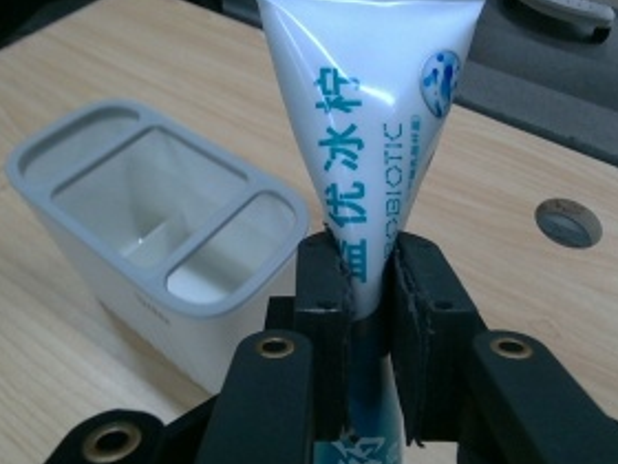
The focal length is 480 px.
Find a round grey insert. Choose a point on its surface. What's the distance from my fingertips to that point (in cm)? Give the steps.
Where the fingertips would meet: pixel (358, 277), depth: about 11.2 cm
Round grey insert: pixel (566, 219), depth: about 36.7 cm
Ahead = object depth - fingertip depth = 36.7 - 11.2 = 25.5 cm
Right of the fingertips: about 18.0 cm
Down from the fingertips: about -2.5 cm
Distance = sqrt(ahead^2 + right^2 + down^2) = sqrt(25.5^2 + 18.0^2 + (-2.5)^2) = 31.3 cm
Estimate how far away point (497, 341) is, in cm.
7.3
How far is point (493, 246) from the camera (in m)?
0.349
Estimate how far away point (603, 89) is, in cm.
146.5
